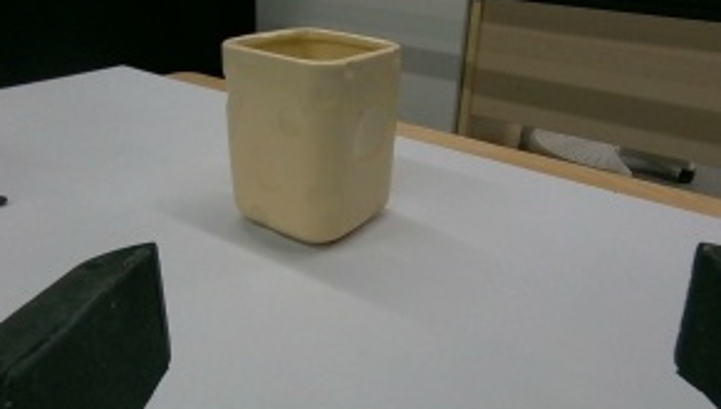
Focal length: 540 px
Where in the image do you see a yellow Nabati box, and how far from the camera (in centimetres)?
Not in frame.

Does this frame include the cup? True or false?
True.

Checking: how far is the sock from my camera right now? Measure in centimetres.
Sock not found.

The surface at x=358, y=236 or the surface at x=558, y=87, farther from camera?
The surface at x=558, y=87.

